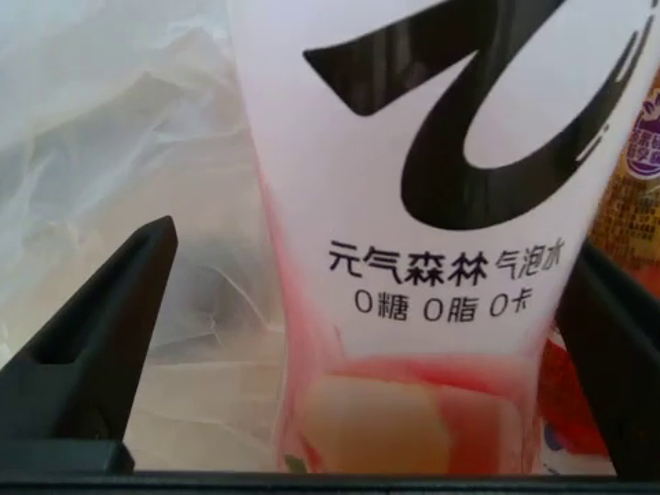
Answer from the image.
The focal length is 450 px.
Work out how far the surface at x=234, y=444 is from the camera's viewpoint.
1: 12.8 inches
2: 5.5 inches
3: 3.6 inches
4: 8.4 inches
2
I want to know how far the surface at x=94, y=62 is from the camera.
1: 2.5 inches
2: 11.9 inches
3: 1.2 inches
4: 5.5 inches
4
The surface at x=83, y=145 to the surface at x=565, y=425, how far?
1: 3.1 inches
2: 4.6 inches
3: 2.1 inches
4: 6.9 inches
4
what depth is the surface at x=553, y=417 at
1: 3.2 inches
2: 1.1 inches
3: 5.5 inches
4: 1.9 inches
3
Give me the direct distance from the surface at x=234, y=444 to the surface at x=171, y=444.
0.8 inches
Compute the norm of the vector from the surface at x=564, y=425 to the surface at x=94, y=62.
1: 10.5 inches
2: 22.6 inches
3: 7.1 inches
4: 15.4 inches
3
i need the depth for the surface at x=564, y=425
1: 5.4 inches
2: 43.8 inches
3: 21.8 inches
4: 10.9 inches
1
